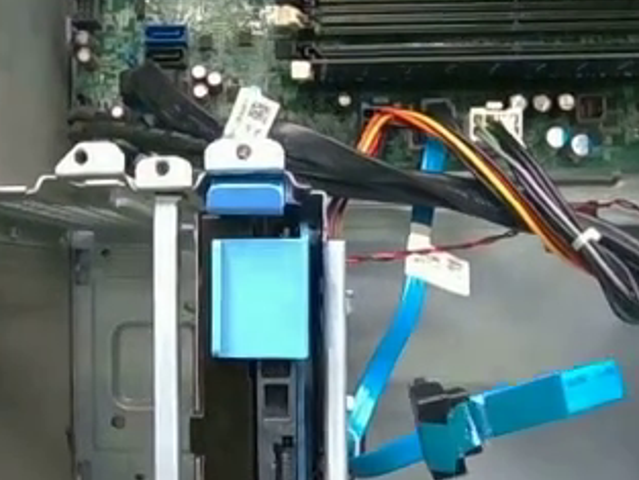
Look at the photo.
**Question:** In this picture, how far from the camera is the point at <517, 54>, in inches? Number only.
**Answer:** 12.4

**Question:** 10 inches — is the disk @ <258, 474> closer than that to the camera?
**Answer:** yes

**Question:** At what distance from the camera does the drive cage @ <115, 370> appear, in inches? Number only.
**Answer:** 12.9

**Question:** Between the point at <517, 54> and the drive cage @ <115, 370>, how far is it, in inches? Number only.
**Answer:** 7.9

**Question:** Determine whether the point at <313, 291> is positioned farther from the camera than the point at <84, 205>.
**Answer:** no

